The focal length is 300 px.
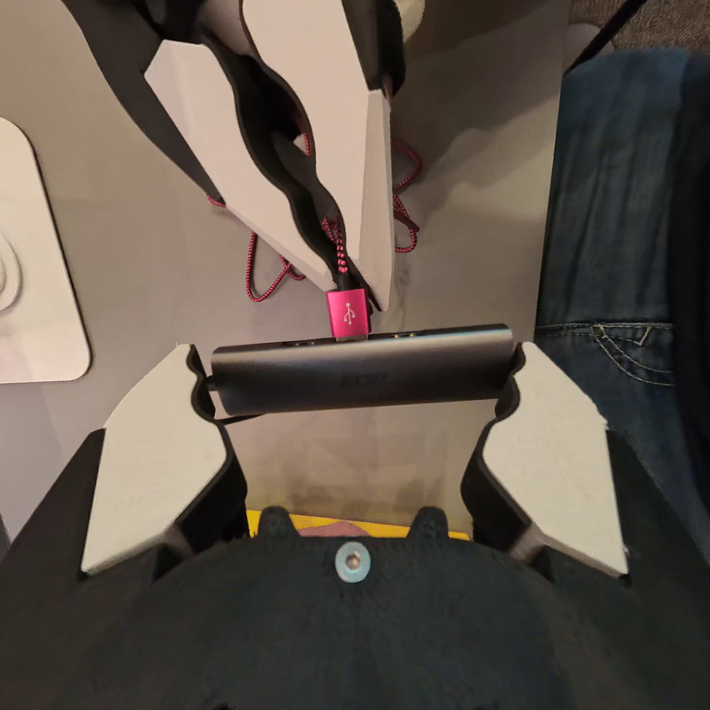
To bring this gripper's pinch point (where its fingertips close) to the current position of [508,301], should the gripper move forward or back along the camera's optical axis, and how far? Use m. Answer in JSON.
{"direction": "forward", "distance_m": 0.094}

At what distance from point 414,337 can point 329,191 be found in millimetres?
56

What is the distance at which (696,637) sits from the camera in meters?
0.044

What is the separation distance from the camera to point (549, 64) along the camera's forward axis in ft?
0.658

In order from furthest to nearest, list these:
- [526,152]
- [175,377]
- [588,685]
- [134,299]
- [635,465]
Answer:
[134,299], [526,152], [175,377], [635,465], [588,685]

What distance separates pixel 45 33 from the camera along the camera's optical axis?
9.02 inches

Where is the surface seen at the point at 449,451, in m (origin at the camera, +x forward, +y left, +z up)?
(0.273, -0.087, -0.089)

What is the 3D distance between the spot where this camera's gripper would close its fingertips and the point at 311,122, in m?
0.081

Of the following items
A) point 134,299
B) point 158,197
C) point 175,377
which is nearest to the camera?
point 175,377

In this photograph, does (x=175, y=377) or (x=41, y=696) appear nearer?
(x=41, y=696)

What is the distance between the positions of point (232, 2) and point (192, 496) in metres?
0.140

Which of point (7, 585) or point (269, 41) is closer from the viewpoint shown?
point (7, 585)

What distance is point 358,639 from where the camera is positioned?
0.041 metres

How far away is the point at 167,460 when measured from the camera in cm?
7.0

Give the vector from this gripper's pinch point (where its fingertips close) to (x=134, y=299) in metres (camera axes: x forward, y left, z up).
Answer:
(0.130, 0.202, 0.040)

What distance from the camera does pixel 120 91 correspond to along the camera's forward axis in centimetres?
9.6

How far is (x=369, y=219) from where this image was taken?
9.4 centimetres

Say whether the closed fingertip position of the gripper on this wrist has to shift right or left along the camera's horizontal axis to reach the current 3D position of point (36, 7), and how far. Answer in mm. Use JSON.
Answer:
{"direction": "left", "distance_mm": 241}

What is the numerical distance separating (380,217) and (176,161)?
0.073m

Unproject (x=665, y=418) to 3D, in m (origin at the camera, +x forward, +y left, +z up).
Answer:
(0.232, -0.242, -0.049)

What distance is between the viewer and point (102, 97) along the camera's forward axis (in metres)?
0.235

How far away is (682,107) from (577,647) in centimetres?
36.6

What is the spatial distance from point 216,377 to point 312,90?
96mm

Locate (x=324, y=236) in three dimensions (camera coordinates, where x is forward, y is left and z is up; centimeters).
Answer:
(11.0, 1.1, 4.4)

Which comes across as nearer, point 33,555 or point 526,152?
point 33,555

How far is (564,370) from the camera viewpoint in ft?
0.881

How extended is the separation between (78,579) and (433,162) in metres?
0.271
